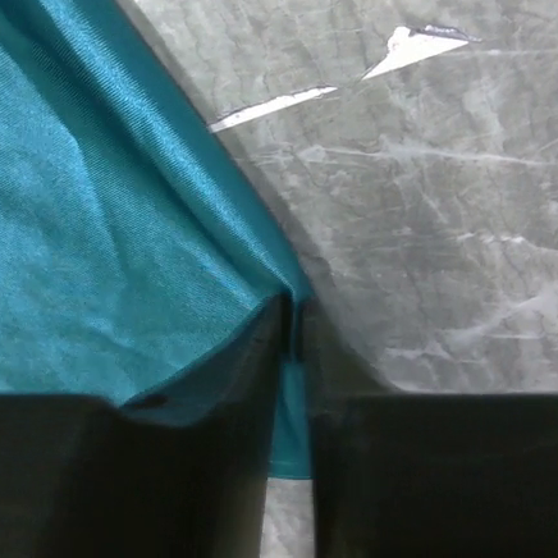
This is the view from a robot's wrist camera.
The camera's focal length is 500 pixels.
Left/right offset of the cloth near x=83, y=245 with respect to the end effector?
0.067 m left

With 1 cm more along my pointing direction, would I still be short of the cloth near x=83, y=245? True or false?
true

